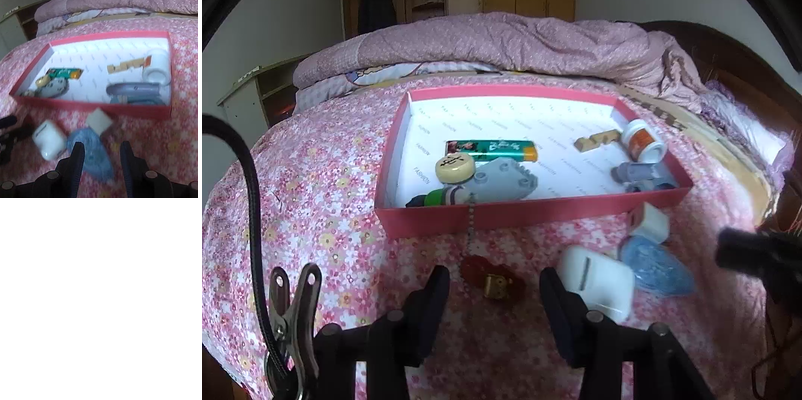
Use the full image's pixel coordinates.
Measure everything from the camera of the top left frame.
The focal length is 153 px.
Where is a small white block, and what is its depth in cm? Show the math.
Position in the image: (99, 122)
Endpoints: (91, 129), (105, 113)
Size in the image = √((105 − 91)² + (129 − 113)²) = 21 px
Real size ≈ 2.4 cm
Depth = focal length × real size ÷ size in the image = 153 × 2.4 ÷ 21 = 17.5 cm
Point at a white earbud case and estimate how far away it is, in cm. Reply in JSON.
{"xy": [50, 138], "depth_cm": 18.7}
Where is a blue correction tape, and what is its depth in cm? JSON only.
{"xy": [95, 151], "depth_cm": 17.0}
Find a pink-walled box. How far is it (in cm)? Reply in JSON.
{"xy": [98, 107], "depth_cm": 19.1}
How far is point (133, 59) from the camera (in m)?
0.240
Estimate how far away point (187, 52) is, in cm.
22.8
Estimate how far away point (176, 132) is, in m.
0.164
